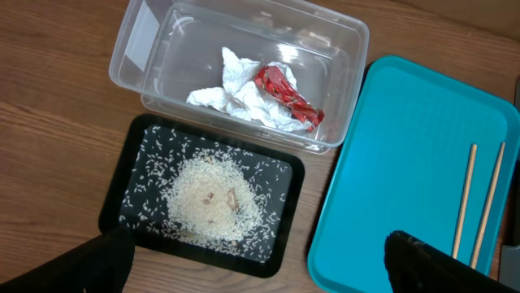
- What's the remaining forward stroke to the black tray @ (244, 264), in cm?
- 22.2 cm
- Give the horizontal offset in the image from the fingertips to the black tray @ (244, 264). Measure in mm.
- Left: 25 mm
